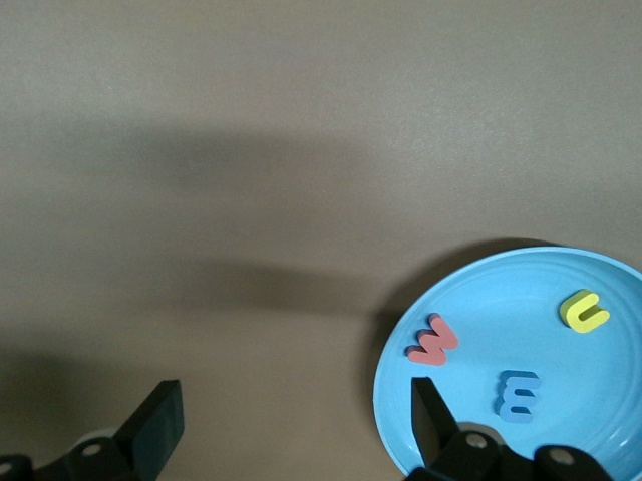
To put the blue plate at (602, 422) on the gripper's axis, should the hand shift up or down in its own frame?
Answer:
down
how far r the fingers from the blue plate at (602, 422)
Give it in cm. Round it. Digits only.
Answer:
24
